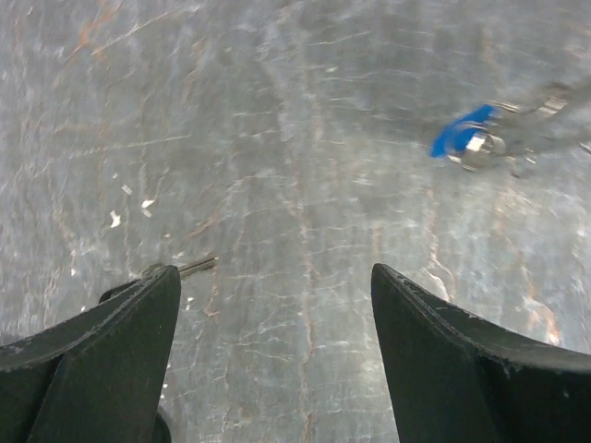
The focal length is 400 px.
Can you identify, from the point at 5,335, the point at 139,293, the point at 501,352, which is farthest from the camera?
the point at 5,335

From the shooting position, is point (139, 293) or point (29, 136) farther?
point (29, 136)

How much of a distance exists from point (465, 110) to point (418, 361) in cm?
22.8

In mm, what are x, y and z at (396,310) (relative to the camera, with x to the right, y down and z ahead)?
(29, 26, 116)

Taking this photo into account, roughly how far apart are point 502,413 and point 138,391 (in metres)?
0.08

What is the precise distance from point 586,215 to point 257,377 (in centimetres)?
24.7

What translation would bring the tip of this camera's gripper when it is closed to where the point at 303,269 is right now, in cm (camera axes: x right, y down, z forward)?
(1.3, 1.3, 12.2)

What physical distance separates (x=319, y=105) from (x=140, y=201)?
141mm

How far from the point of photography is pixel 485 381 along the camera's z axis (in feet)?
0.22

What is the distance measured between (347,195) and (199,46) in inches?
5.82

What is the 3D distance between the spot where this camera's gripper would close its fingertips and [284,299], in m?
0.12

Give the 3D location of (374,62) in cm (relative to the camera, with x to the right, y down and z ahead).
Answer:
(5.5, -11.1, 28.0)

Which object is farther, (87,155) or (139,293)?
(87,155)

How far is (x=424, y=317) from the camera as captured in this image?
0.313 feet

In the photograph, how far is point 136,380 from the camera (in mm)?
101

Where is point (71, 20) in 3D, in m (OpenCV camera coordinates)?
(-0.162, -0.145, 0.279)

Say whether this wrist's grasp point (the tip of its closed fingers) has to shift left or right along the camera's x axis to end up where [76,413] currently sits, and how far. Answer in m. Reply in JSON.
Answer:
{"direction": "left", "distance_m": 0.032}

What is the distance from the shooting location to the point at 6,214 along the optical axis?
270 millimetres

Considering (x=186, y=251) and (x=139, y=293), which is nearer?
(x=139, y=293)

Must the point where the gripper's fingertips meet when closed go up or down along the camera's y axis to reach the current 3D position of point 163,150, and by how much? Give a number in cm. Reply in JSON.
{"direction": "up", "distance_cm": 6.8}

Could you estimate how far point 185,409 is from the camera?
264mm

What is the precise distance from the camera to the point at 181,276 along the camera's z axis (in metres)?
0.27

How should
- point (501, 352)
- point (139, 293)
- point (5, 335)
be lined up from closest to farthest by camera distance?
point (501, 352) < point (139, 293) < point (5, 335)

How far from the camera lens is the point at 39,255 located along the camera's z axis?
269mm

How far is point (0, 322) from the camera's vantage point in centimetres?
26.6

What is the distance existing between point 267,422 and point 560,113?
0.29 m

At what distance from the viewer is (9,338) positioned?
0.871 ft
